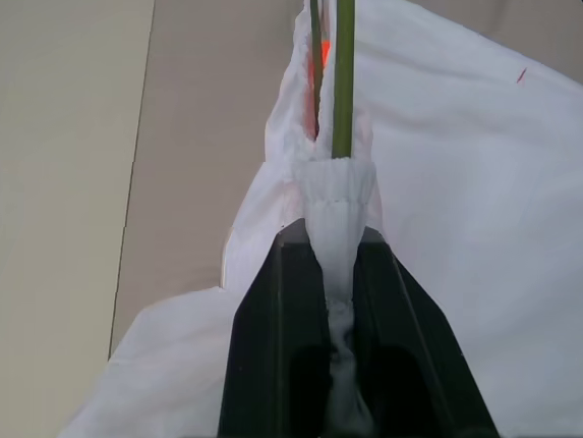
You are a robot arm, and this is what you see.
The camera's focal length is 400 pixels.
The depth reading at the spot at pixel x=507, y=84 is 26.4cm.
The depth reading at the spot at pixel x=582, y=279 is 20.9cm.
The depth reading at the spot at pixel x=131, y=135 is 33.1cm.
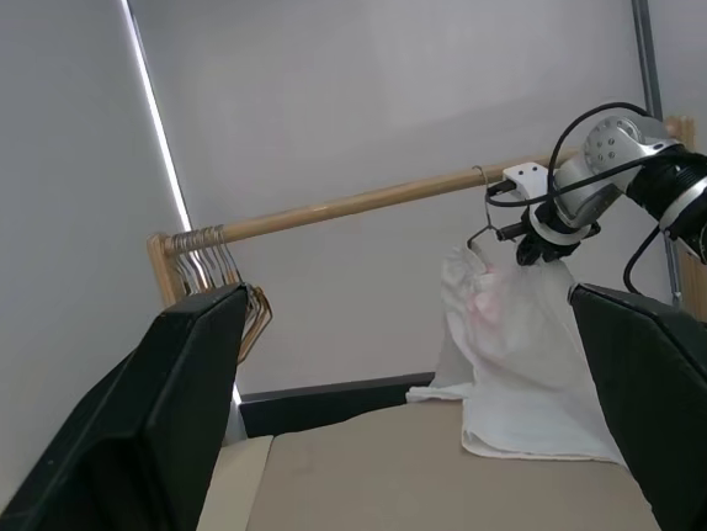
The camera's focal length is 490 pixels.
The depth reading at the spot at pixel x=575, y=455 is 49.9cm.
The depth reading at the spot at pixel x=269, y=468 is 61.9cm.
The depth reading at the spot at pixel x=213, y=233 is 69.6cm.
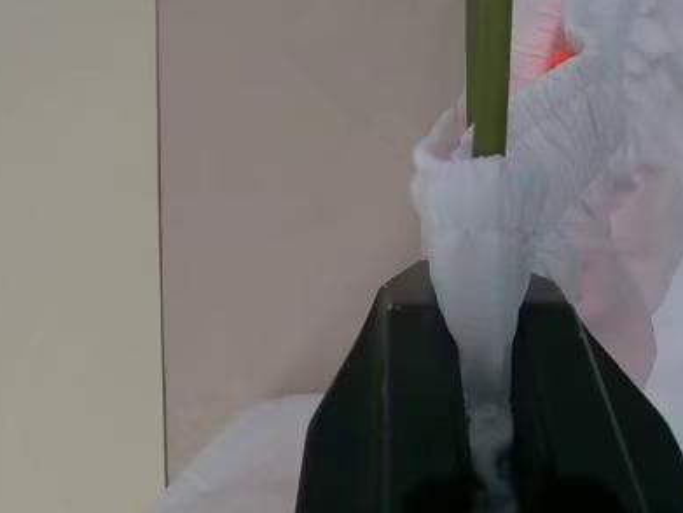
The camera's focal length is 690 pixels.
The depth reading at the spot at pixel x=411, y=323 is 6.8cm.
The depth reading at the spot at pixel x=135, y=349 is 27.3cm.
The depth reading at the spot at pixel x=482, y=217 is 6.6cm.
